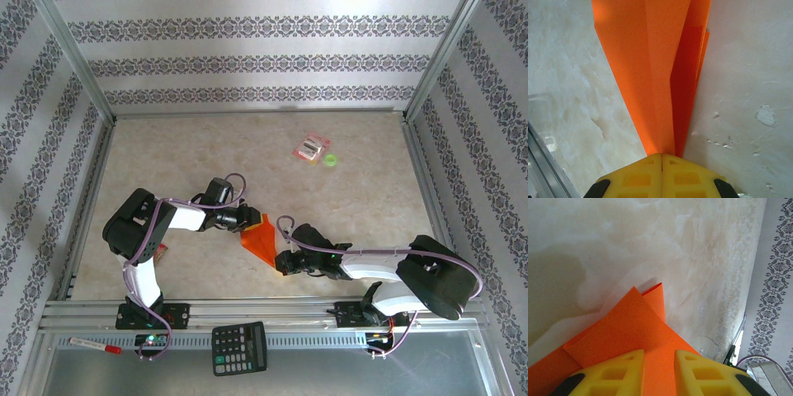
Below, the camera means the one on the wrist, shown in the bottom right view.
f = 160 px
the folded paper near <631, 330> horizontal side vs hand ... left
